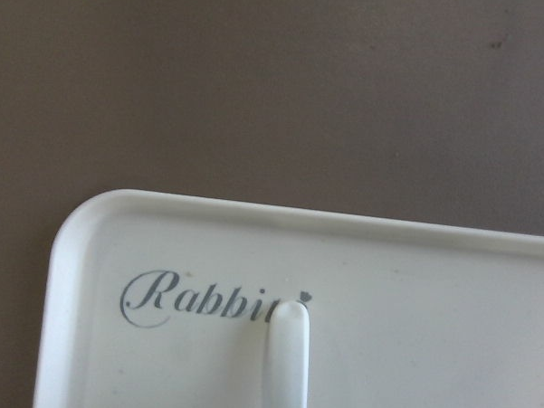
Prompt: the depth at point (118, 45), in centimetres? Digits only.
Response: 20

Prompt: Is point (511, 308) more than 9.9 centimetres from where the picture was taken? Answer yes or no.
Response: yes

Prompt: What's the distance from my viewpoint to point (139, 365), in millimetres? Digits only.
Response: 193

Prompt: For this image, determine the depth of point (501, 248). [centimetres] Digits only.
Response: 18

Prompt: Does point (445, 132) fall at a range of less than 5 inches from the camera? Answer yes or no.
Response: no

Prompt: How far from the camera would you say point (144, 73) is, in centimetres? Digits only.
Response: 20

